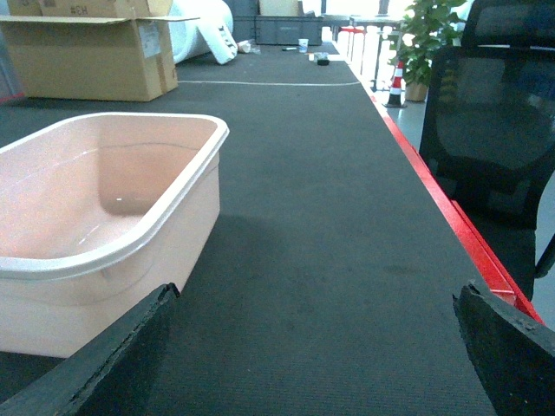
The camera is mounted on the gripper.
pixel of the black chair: (494, 112)
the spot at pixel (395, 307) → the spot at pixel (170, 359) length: 24.0 centimeters
